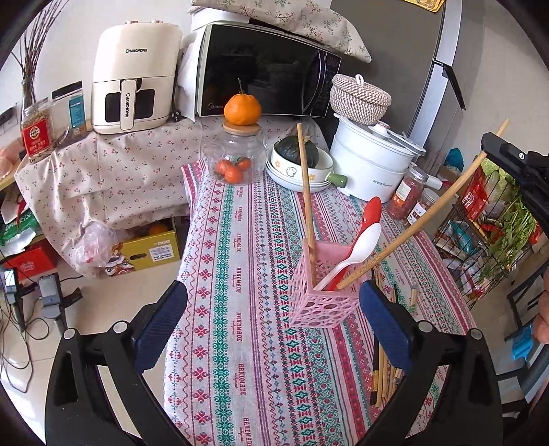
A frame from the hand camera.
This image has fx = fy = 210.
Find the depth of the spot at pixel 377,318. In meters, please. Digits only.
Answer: 0.084
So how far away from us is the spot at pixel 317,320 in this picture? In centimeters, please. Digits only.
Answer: 24.7
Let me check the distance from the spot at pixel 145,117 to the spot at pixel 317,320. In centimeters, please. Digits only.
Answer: 55.8
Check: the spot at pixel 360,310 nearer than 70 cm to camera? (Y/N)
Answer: Y
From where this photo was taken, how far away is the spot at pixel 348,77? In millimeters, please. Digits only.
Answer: 451
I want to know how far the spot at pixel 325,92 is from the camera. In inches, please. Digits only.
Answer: 23.1
